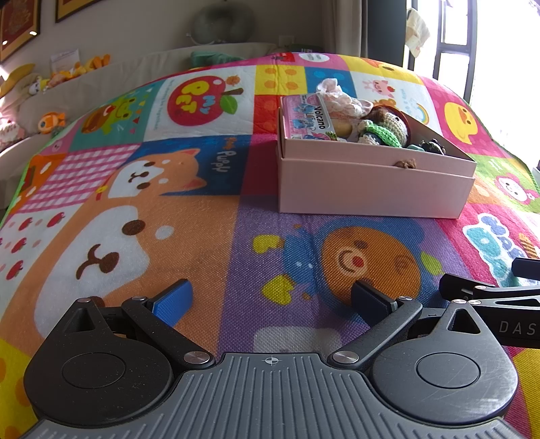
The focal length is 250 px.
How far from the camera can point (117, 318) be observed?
8.0 centimetres

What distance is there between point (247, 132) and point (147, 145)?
174mm

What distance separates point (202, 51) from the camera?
92.3 cm

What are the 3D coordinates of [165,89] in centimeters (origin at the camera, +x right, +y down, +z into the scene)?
(-21.6, -27.4, 43.1)

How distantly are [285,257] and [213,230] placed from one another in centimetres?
6.4

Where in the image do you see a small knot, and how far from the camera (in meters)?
[405, 163], 0.186 meters

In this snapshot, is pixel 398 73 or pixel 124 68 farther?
pixel 124 68

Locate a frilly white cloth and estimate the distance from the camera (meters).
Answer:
(338, 98), 0.274 meters

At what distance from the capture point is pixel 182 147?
1.171 feet

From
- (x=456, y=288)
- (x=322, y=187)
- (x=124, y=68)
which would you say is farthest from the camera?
(x=124, y=68)

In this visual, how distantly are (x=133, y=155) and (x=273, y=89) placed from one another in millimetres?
278

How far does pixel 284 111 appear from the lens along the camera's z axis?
0.796 ft

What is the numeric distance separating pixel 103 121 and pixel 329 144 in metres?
0.478

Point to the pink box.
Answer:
(371, 189)

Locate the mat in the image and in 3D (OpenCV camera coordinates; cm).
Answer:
(189, 243), at (-6.4, 1.6, 19.0)

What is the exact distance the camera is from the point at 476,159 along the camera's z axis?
38.0 centimetres

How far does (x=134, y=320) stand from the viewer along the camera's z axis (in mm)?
74

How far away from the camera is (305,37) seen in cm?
103.5

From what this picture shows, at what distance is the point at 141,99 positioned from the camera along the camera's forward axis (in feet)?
1.389

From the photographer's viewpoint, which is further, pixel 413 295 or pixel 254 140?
pixel 254 140

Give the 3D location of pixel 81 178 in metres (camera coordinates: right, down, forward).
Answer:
(-0.305, -0.072, 0.317)
